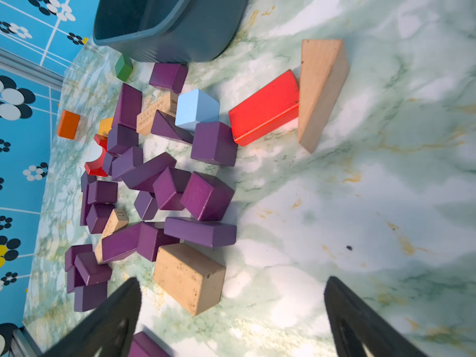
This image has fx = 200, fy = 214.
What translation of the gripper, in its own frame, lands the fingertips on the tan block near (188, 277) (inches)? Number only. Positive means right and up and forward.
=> (-1.2, -1.9, 1.6)
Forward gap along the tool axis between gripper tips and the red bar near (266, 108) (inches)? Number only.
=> 3.9
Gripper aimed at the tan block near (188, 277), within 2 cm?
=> nope
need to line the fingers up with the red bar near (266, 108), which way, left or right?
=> right
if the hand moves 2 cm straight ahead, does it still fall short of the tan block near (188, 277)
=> yep
